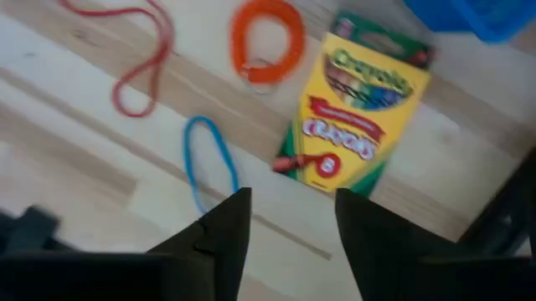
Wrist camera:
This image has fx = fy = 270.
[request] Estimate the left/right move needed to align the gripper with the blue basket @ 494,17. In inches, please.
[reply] Maybe 3.7 inches to the right.
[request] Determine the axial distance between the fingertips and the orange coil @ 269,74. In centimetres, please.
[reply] I'd say 9.1 centimetres.
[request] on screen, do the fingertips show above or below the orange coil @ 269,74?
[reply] The fingertips appear below the orange coil @ 269,74 in the picture.
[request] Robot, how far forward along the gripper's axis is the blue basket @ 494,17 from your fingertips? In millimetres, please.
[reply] Something like 43 millimetres.
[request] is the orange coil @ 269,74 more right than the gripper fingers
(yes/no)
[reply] no
